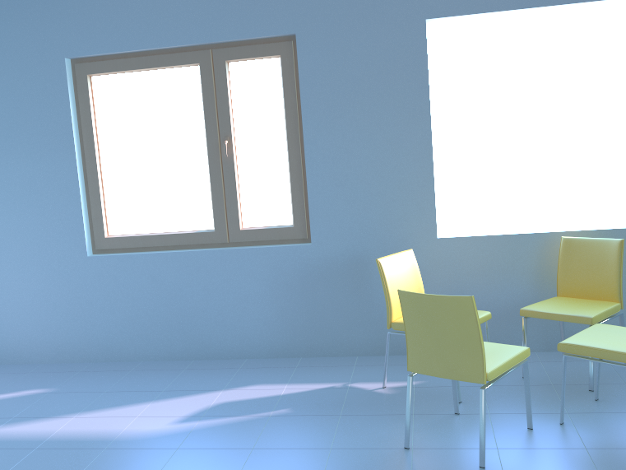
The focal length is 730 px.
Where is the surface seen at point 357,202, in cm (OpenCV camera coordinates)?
(27, -19, 440)

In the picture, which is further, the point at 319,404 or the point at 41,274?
the point at 41,274

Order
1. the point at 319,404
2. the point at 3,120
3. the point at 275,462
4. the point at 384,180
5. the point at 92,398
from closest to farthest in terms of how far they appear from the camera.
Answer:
the point at 275,462 < the point at 319,404 < the point at 92,398 < the point at 384,180 < the point at 3,120

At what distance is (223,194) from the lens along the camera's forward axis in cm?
457

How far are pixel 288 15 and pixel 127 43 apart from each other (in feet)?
3.35

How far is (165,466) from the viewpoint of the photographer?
3.13 m

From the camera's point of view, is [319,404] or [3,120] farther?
[3,120]

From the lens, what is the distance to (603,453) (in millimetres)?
2987

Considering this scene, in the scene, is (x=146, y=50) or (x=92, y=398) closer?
(x=92, y=398)

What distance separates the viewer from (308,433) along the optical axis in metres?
3.39

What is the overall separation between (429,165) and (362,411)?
5.00ft

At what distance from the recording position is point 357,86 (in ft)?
14.1

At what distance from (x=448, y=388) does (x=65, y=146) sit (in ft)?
9.13

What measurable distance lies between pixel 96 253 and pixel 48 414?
1228mm

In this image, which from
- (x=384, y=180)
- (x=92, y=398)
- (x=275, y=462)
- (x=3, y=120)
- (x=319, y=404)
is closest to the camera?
(x=275, y=462)

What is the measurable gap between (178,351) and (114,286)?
594 mm

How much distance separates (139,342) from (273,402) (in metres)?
1.31

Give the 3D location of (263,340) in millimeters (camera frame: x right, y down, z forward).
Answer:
(-313, 666, 4602)

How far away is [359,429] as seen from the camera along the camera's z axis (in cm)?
339

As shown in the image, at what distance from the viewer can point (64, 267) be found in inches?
186

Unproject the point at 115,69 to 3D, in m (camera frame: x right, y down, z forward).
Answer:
(-1.24, -1.04, 4.56)

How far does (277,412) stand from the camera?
367 centimetres

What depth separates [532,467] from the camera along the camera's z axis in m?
2.90
